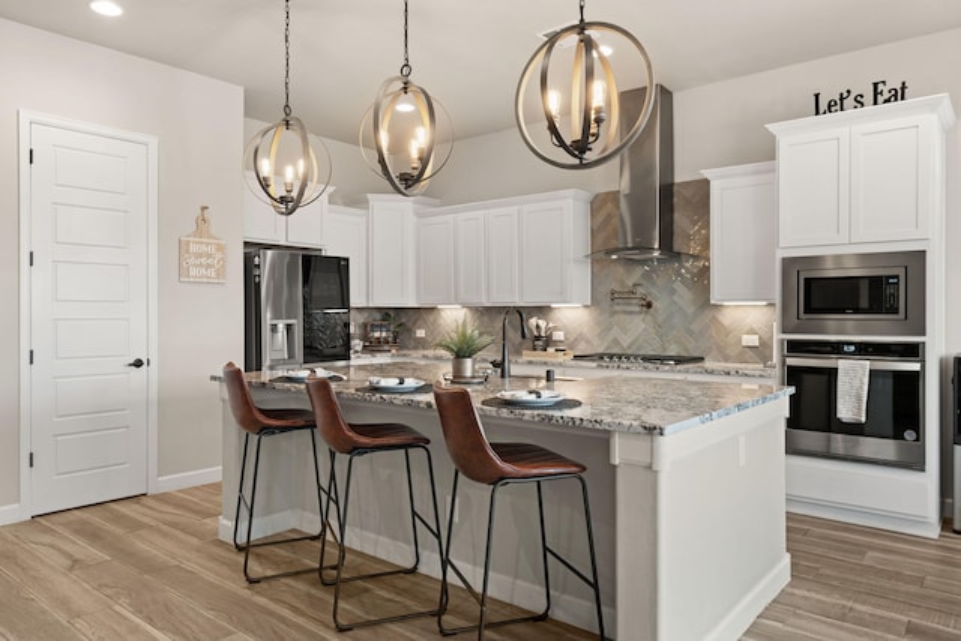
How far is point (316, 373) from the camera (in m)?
3.554
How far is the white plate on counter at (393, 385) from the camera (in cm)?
303.9
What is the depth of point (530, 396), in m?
2.527
